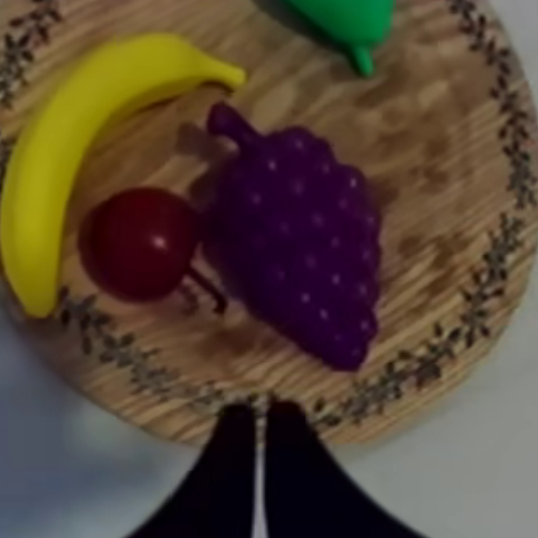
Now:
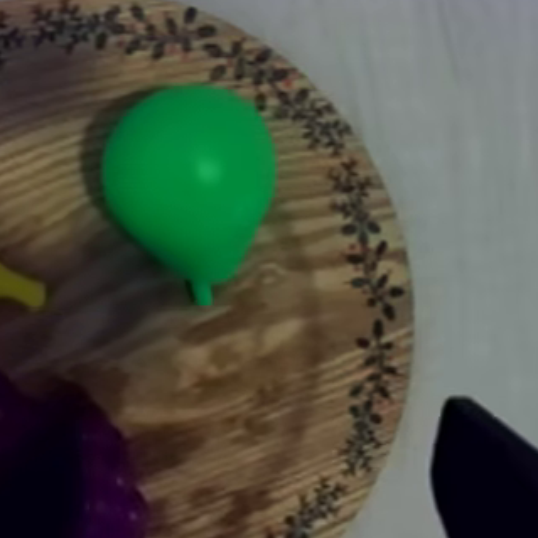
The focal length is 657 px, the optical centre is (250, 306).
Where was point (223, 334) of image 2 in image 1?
[387, 99]
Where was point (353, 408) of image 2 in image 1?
[505, 149]
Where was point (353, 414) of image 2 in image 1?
[506, 153]
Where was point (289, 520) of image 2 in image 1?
[486, 257]
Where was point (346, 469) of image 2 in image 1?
[517, 204]
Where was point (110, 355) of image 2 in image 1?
[305, 122]
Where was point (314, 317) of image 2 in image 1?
[451, 78]
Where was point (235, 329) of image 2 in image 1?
[395, 94]
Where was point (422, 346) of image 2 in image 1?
[537, 96]
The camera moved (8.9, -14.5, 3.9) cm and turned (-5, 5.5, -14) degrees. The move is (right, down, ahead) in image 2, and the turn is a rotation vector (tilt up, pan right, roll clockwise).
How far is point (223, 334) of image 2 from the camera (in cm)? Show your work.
Same point in image 1: (387, 99)
Lens distortion: too large to triangulate
Depth ≈ 31.4 cm
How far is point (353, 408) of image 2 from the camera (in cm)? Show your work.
Same point in image 1: (505, 149)
Lens distortion: too large to triangulate
Depth ≈ 33.9 cm
